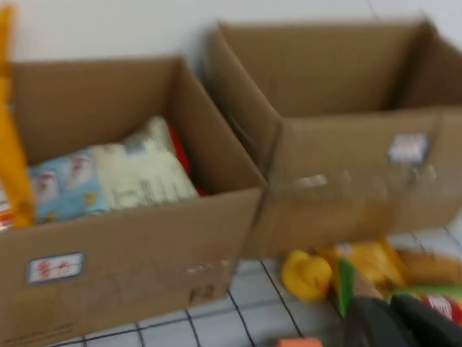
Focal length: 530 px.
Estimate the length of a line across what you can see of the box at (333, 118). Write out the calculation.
Real size ≈ 23.6 cm
Endpoints: (333, 24), (335, 241)
Apparent size = √((335 − 333)² + (241 − 24)²) = 217 px
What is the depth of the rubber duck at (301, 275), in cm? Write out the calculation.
Real size ≈ 4.7 cm
Endpoints: (282, 268), (329, 285)
Apparent size = √((329 − 282)² + (285 − 268)²) = 50 px
Depth = focal length × real size / apparent size = 530 × 4.7 / 50 = 49.8 cm
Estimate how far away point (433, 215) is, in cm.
58.4
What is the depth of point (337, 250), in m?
0.55
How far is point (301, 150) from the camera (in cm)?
42.8
